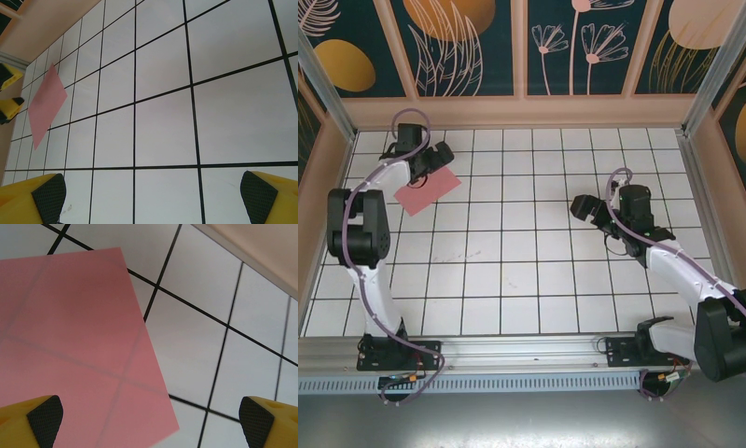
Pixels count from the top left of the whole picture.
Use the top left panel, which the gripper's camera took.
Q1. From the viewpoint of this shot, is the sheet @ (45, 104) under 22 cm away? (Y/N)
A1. N

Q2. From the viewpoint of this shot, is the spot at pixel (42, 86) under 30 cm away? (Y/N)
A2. N

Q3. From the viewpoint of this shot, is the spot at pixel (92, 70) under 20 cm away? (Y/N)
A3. N

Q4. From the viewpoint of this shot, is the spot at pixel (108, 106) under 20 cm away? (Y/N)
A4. N

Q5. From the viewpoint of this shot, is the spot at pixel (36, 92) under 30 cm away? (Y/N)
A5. N

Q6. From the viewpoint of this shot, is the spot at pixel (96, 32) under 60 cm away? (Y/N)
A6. Y

